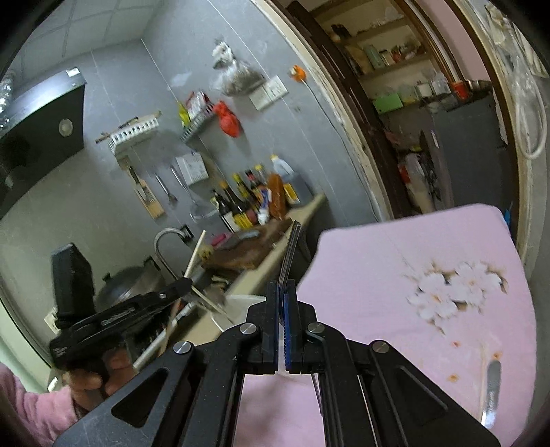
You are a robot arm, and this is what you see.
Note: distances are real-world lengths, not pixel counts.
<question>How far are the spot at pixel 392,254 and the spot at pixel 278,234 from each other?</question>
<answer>41.6 cm</answer>
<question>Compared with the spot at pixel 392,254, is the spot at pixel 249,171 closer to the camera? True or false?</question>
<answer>False</answer>
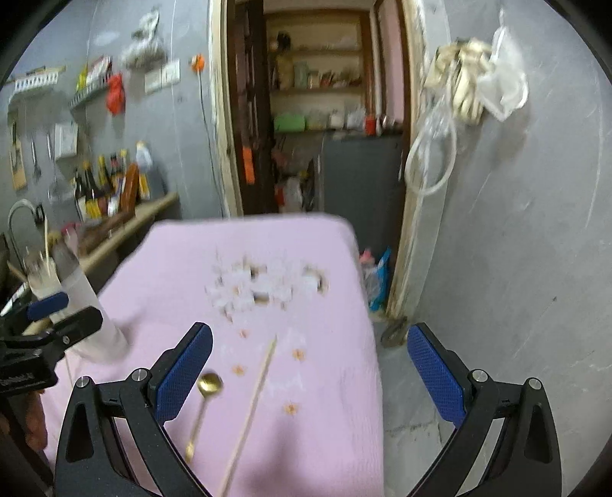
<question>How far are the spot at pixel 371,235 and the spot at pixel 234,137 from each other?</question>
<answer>90.7 cm</answer>
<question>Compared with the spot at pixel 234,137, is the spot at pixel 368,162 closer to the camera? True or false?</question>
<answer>False</answer>
